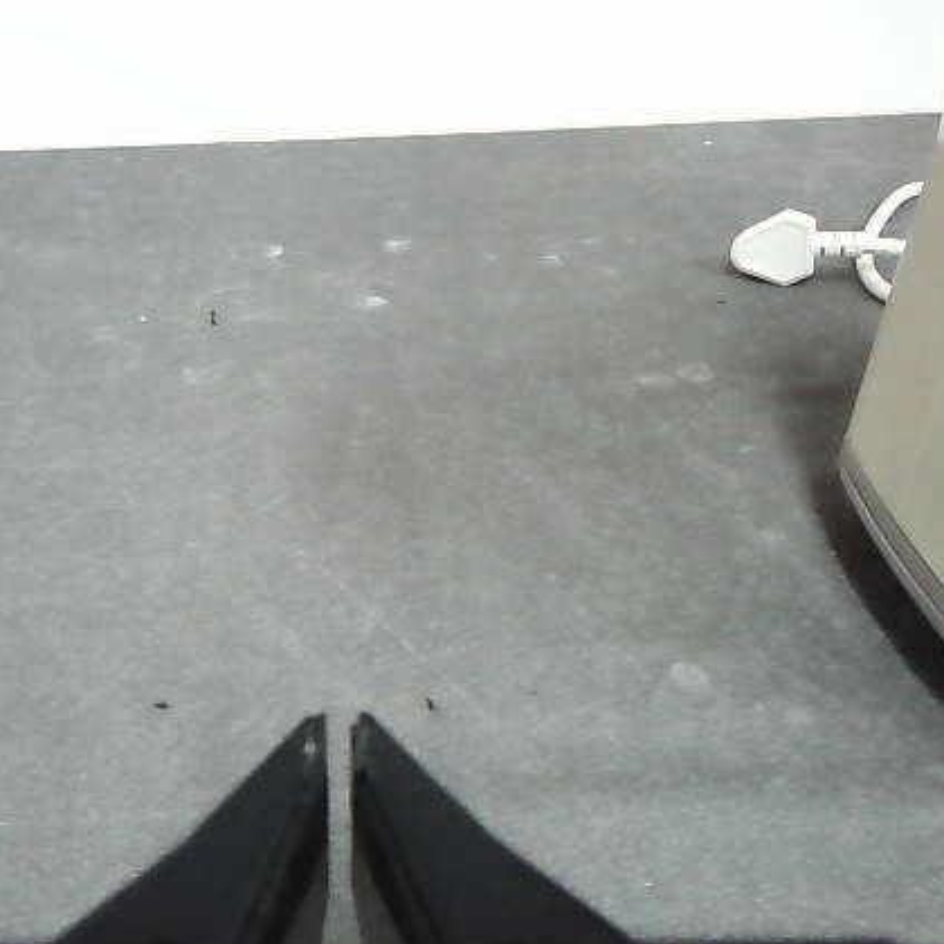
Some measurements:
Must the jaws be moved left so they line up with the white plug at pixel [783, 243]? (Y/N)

N

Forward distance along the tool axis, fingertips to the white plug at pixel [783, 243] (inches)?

I'd say 15.3in.

